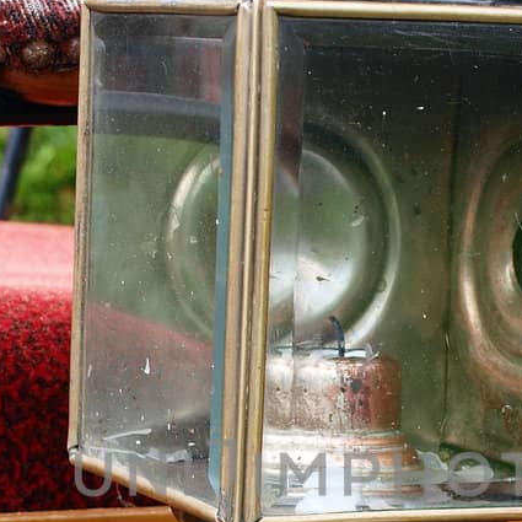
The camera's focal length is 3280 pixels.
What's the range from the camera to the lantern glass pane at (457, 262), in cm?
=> 90.4
